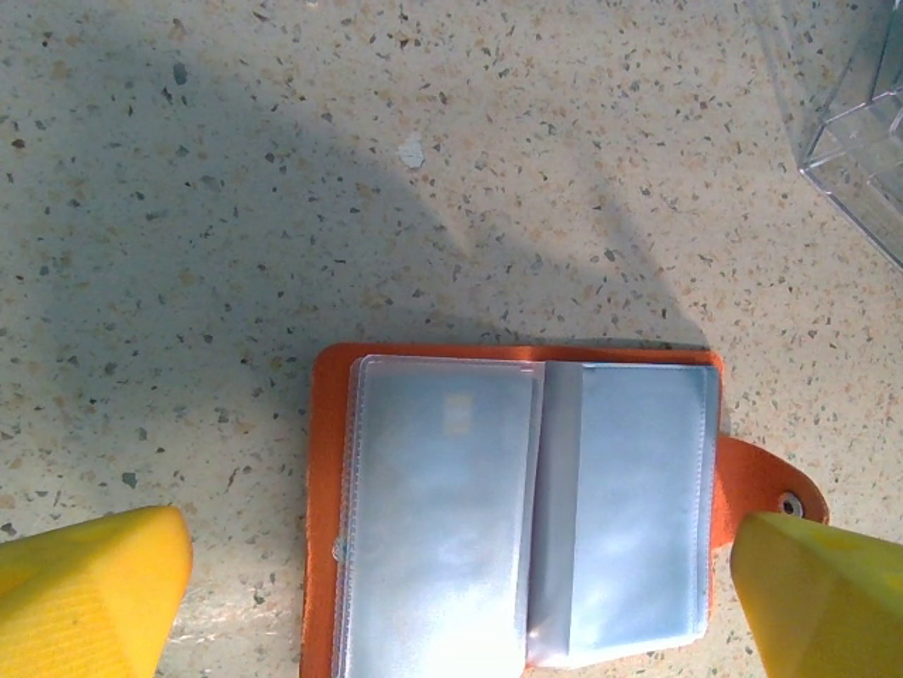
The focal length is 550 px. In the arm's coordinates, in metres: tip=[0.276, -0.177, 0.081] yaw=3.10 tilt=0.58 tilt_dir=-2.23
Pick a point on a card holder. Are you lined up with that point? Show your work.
Card holder: pixel (621, 493)
Going straight down, the gripper lands at: (389, 469)
Offset right in the picture ~ 0.077 m
Offset up in the picture ~ -0.016 m
Picture right, in the arm's axes = (cos(yaw), sin(yaw)) = (cos(3.10), sin(3.10)) = (-0.999, 0.042)
Picture up, in the arm's axes = (-sin(yaw), cos(yaw)) = (-0.042, -0.999)
Move = offset right * picture right + offset up * picture up = 0.077 * (-0.999, 0.042) + (-0.016) * (-0.042, -0.999) = (-0.076, 0.019) m
Goal = tip + move = (0.276, -0.177) + (-0.076, 0.019) = (0.200, -0.158) m
Distance to move = sqrt((-0.076)**2 + 0.019**2) = 0.078 m
Lined up (within 0.02 m)? 0.078 >= 0.02, so no
